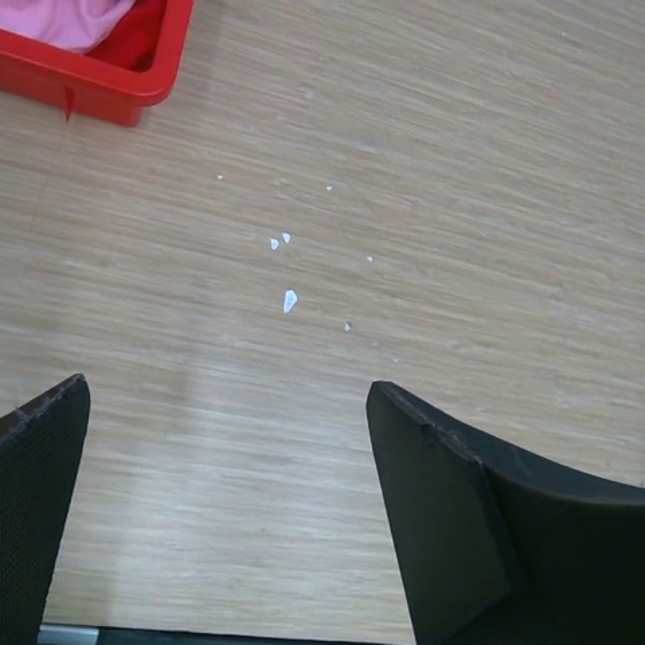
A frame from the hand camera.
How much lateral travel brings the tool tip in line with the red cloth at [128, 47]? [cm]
My estimate is 6.7 cm left.
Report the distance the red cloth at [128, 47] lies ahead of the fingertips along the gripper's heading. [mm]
The red cloth at [128, 47] is 260 mm ahead.
